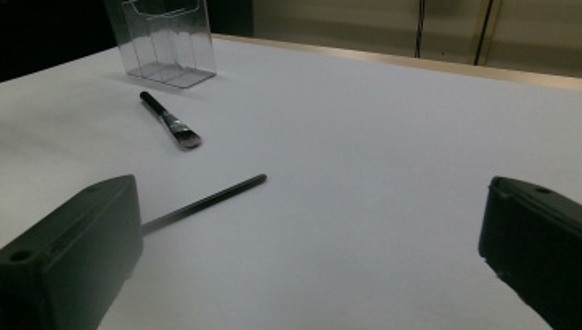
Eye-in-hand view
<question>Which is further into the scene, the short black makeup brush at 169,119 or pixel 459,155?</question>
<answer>The short black makeup brush at 169,119.</answer>
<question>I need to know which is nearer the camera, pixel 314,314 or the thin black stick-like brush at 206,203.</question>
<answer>Pixel 314,314.</answer>
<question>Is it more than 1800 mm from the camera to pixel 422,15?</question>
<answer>Nope.</answer>
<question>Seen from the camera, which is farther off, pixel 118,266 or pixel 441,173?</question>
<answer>Pixel 441,173.</answer>
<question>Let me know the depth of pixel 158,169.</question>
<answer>~281 mm.</answer>
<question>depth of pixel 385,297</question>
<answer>~177 mm.</answer>
